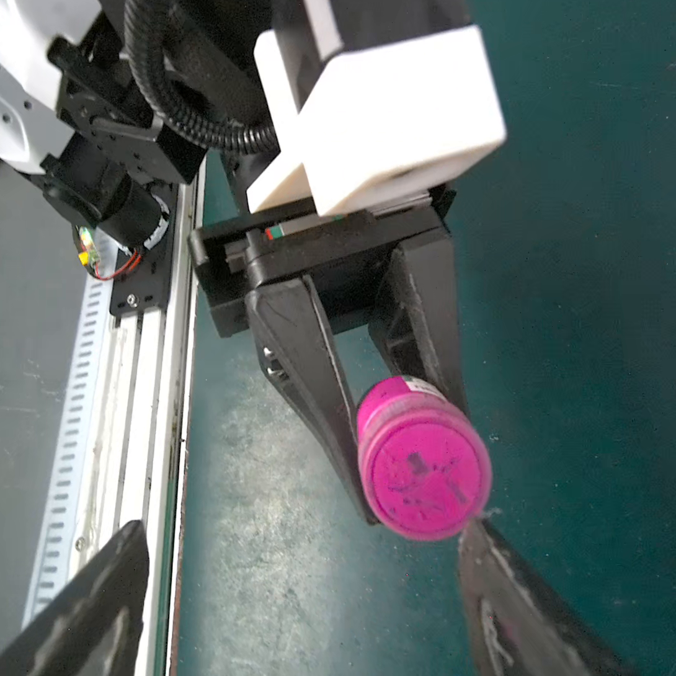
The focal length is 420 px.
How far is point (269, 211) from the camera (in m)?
0.144
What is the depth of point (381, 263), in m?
0.155
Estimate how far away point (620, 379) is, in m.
0.288
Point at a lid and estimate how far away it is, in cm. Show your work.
Location: (423, 477)
Endpoints: (373, 510), (479, 439)
Apparent size = sqrt((479 - 373)**2 + (510 - 439)**2) = 128 px
True size ~ 3.2 cm
Distance from the camera = focal length * true size / apparent size = 420 * 3.2 / 128 = 10.5 cm
